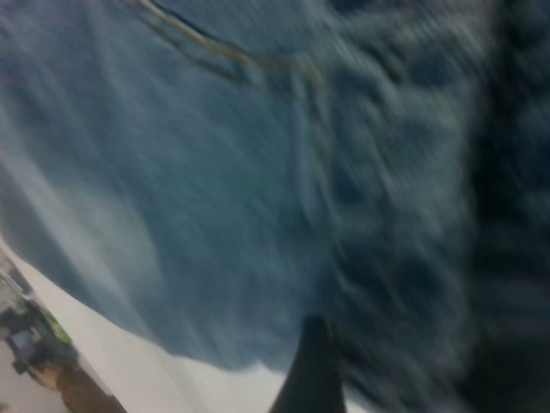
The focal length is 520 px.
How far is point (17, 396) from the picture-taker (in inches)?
119.05

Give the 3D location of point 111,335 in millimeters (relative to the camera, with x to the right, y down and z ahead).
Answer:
(-189, 147, 623)

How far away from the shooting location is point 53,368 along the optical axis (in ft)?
6.894

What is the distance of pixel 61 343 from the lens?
6.332 ft

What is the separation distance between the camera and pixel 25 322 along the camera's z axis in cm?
221.0

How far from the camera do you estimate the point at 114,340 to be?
622mm

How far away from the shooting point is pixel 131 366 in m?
0.636

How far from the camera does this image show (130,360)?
2.045ft

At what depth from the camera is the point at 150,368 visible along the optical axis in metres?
0.562

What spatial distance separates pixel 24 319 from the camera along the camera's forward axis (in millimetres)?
2193
